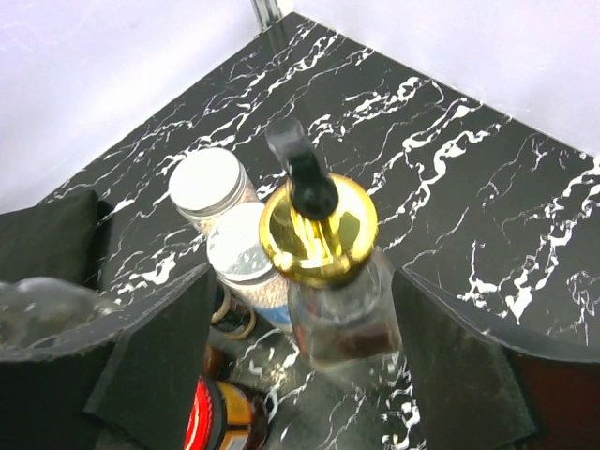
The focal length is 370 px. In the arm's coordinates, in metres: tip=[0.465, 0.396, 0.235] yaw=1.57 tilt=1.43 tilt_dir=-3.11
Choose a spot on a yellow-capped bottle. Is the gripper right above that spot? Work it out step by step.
Yellow-capped bottle: pixel (317, 232)
Spot straight below the gripper: (299, 276)
Error right in the picture ≈ 0.015 m
Error up in the picture ≈ -0.011 m, ignoring height (the point only appears above the landing spot because of the viewpoint)
Picture right, in the arm's axes = (cos(yaw), sin(yaw)) = (cos(1.57), sin(1.57)) = (0.001, 1.000)
Picture up, in the arm's axes = (-sin(yaw), cos(yaw)) = (-1.000, 0.001)
Move = error right × picture right + error up × picture up = 0.015 × (0.001, 1.000) + (-0.011) × (-1.000, 0.001) = (0.011, 0.015) m
Target = tip + move = (0.465, 0.396) + (0.011, 0.015) = (0.476, 0.411) m
Distance to move = √(0.011² + 0.015²) = 0.019 m
Lined up (within 0.02 m)? 0.019 < 0.02, so yes
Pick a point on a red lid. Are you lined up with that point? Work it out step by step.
Red lid: pixel (201, 417)
Spot straight below the gripper: (299, 276)
Error right in the picture ≈ -0.075 m
Error up in the picture ≈ -0.044 m
Picture right, in the arm's axes = (cos(yaw), sin(yaw)) = (cos(1.57), sin(1.57)) = (0.001, 1.000)
Picture up, in the arm's axes = (-sin(yaw), cos(yaw)) = (-1.000, 0.001)
Move = error right × picture right + error up × picture up = -0.075 × (0.001, 1.000) + (-0.044) × (-1.000, 0.001) = (0.044, -0.075) m
Target = tip + move = (0.465, 0.396) + (0.044, -0.075) = (0.509, 0.321) m
Distance to move = √(0.044² + (-0.075)²) = 0.087 m
Lined up (within 0.02 m)? 0.087 ≥ 0.02, so no
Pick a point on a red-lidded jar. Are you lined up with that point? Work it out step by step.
Red-lidded jar: pixel (228, 419)
Spot straight below the gripper: (299, 276)
Error right in the picture ≈ -0.074 m
Error up in the picture ≈ -0.042 m
Picture right, in the arm's axes = (cos(yaw), sin(yaw)) = (cos(1.57), sin(1.57)) = (0.001, 1.000)
Picture up, in the arm's axes = (-sin(yaw), cos(yaw)) = (-1.000, 0.001)
Move = error right × picture right + error up × picture up = -0.074 × (0.001, 1.000) + (-0.042) × (-1.000, 0.001) = (0.042, -0.074) m
Target = tip + move = (0.465, 0.396) + (0.042, -0.074) = (0.507, 0.322) m
Distance to move = √(0.042² + (-0.074)²) = 0.085 m
Lined up (within 0.02 m)? 0.085 ≥ 0.02, so no
